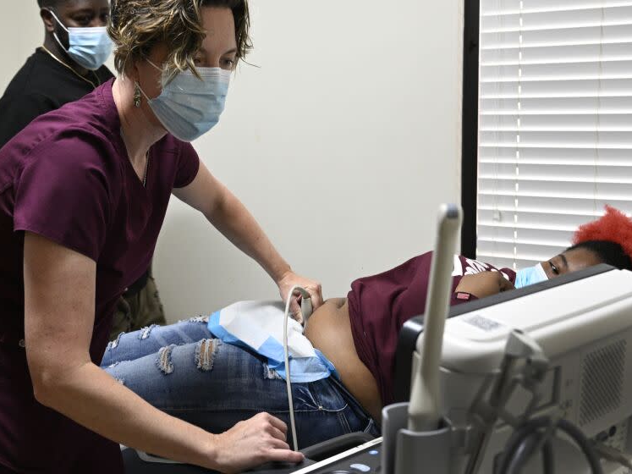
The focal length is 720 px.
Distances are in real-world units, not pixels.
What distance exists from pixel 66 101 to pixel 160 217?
0.92 m

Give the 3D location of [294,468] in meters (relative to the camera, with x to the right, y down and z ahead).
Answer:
(-0.03, 0.36, 1.12)

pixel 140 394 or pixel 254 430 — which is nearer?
pixel 254 430

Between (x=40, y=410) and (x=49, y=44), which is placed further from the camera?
(x=49, y=44)

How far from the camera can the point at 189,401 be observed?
1556mm

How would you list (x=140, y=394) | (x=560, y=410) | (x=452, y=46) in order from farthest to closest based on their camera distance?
(x=452, y=46), (x=140, y=394), (x=560, y=410)

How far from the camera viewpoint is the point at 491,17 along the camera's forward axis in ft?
7.13

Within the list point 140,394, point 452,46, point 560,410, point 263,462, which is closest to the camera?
point 560,410

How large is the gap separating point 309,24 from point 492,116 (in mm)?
701

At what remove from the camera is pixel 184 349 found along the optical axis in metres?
1.61

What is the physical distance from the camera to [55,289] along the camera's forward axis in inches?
42.9

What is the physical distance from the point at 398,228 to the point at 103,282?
1268mm

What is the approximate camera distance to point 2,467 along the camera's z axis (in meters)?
1.29

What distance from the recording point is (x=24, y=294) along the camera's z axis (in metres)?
1.15

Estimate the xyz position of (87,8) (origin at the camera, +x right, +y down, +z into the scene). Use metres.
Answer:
(-0.70, -0.70, 2.22)

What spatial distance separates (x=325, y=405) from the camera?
150 cm

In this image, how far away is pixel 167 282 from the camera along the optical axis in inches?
114

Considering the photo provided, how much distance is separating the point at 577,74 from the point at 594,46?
3.5 inches

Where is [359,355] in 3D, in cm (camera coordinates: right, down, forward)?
(9, 25, 154)

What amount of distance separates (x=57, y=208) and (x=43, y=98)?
1.15 m

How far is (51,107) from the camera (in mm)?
2126

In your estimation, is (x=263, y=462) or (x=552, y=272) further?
(x=552, y=272)

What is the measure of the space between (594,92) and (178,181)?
123cm
